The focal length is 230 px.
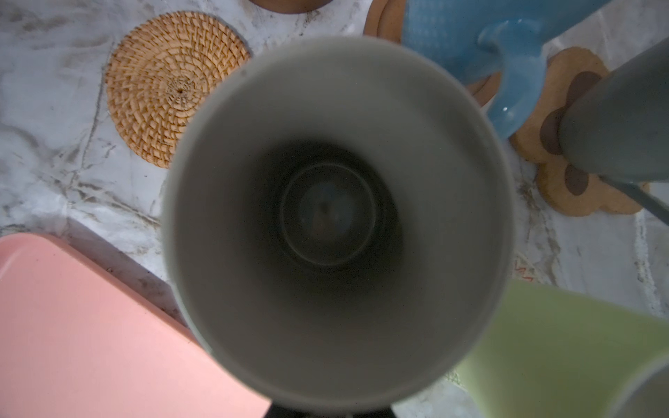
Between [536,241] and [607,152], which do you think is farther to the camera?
[536,241]

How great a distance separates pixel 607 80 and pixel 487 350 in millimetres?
171

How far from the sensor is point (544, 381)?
0.087 meters

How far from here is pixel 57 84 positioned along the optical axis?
0.170 meters

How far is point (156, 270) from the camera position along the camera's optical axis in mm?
171

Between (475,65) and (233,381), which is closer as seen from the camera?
(475,65)

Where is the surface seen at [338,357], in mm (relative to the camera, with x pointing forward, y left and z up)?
(64, -3, -39)

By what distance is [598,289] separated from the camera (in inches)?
7.23

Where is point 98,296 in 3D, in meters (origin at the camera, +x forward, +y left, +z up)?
(0.167, 0.164, -0.060)

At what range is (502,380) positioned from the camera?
10.4 centimetres

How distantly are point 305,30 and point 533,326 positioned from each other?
0.218 meters

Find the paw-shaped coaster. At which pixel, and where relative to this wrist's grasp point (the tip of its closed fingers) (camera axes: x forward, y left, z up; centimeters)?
(579, 192), offset (8.3, -19.0, 6.1)

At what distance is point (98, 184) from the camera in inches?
6.71

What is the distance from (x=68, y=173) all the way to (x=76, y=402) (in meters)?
0.153

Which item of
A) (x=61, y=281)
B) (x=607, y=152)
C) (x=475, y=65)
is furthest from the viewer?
(x=61, y=281)

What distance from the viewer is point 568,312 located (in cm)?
9.8

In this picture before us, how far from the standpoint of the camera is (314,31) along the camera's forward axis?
17.7 cm

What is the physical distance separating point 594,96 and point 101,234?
0.345 m

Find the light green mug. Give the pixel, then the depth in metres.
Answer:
(561,344), 0.089 metres
